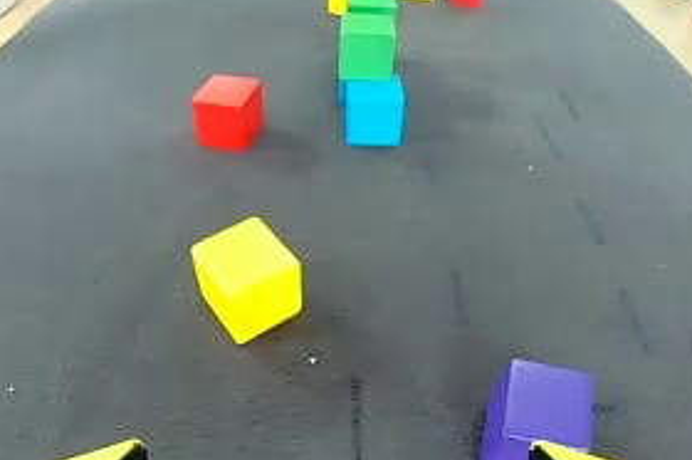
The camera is 0.170 m above the table.
